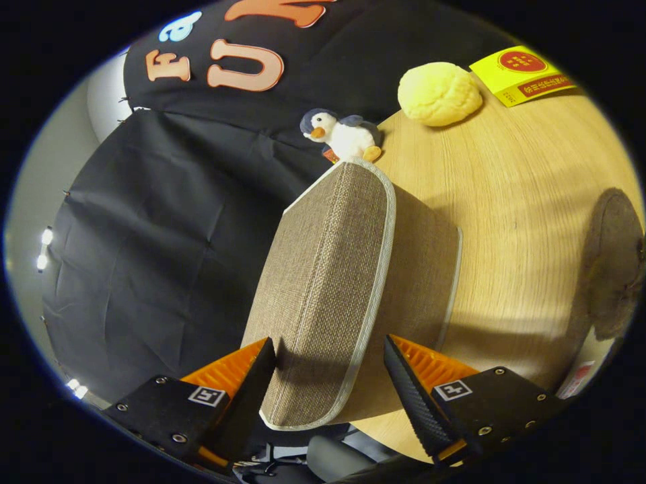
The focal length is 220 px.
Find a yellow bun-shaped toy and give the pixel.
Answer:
(439, 93)

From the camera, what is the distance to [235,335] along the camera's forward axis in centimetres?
78.9

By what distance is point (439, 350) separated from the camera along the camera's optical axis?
0.683ft

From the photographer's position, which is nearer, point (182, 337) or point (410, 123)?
point (410, 123)

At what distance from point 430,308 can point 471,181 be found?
0.212 meters

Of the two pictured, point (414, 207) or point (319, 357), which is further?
point (414, 207)

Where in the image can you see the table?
[523,222]

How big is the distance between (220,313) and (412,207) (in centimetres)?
85.4

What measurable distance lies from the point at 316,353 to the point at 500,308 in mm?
197

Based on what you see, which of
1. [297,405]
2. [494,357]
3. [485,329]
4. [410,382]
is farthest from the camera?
[485,329]

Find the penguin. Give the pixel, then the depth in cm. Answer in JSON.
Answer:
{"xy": [340, 136], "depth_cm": 49.0}

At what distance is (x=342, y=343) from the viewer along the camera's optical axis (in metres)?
0.135

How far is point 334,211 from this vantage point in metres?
0.157

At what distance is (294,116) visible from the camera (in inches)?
30.87

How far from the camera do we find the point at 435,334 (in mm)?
206

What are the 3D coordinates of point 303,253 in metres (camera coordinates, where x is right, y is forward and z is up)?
(-0.016, 0.175, -0.011)

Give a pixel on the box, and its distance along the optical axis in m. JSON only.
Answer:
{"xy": [355, 289], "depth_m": 0.147}

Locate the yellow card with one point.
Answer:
[521, 74]

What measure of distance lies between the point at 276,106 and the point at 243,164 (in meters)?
0.340

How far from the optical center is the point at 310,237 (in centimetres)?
17.4

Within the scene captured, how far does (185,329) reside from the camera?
708 mm

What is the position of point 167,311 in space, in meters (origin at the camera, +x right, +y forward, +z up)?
(-0.631, 0.692, -0.312)
